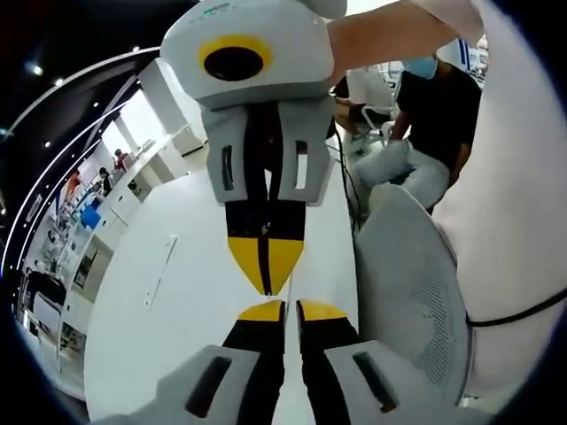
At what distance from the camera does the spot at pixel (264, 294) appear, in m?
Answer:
0.125 m.
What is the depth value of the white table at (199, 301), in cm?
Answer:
38.6 cm.
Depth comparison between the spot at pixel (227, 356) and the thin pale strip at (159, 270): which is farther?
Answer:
The thin pale strip at (159, 270).
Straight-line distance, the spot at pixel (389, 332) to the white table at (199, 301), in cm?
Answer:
41.5 cm.
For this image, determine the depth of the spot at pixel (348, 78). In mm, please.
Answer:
1186 mm.
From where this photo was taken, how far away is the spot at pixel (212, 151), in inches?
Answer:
4.1 in.
